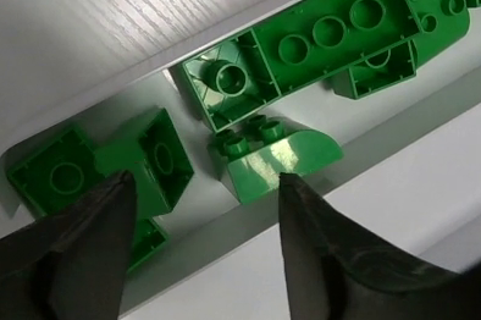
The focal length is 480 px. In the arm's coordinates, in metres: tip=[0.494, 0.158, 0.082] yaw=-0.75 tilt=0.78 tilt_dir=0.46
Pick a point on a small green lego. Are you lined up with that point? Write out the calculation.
Small green lego: at (56, 174)
Spot straight below the gripper: (175, 155)
Offset right in the image ≈ -0.045 m
Offset up in the image ≈ -0.006 m
Image right, in the arm's axes = (cos(yaw), sin(yaw)) = (cos(-0.75), sin(-0.75)) = (0.732, -0.682)
Image up, in the arm's axes = (-sin(yaw), cos(yaw)) = (0.682, 0.732)
Move = offset right × image right + offset up × image up = -0.045 × (0.732, -0.682) + (-0.006) × (0.682, 0.732) = (-0.037, 0.026) m
Target = tip + move = (0.494, 0.158) + (-0.037, 0.026) = (0.457, 0.184) m
Length of the move = √((-0.037)² + 0.026²) = 0.045 m
Lined up (within 0.02 m)? 0.045 ≥ 0.02, so no
